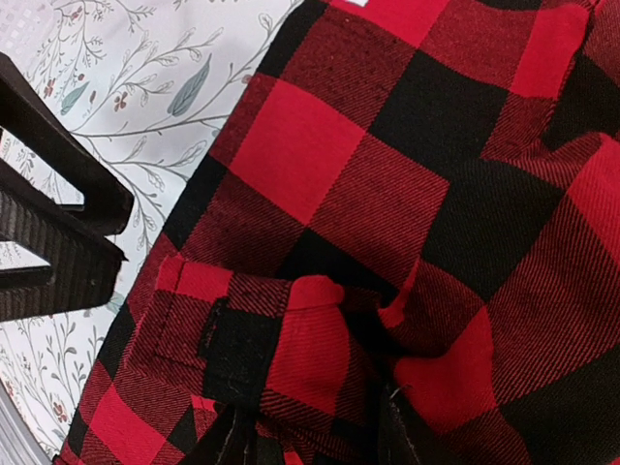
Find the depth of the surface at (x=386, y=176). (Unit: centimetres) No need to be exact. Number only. 11
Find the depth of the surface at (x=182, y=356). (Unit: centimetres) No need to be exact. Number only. 8
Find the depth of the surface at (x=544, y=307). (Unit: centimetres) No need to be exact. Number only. 6
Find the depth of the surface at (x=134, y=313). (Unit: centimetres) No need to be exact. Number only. 13
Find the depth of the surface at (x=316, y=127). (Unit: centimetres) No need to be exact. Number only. 11
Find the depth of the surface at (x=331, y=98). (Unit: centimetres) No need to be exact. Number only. 11
